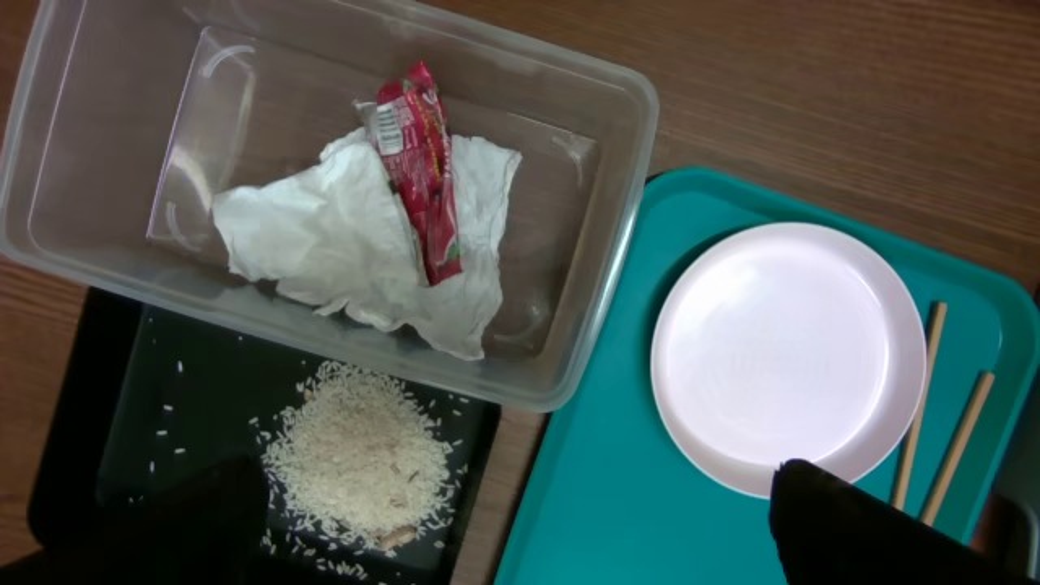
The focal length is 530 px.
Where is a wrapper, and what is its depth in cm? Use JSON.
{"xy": [420, 163], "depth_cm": 34.3}
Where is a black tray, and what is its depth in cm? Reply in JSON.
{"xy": [98, 390], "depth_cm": 35.5}
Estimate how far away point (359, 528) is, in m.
0.372
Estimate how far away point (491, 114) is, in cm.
36.3
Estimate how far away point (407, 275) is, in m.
0.342
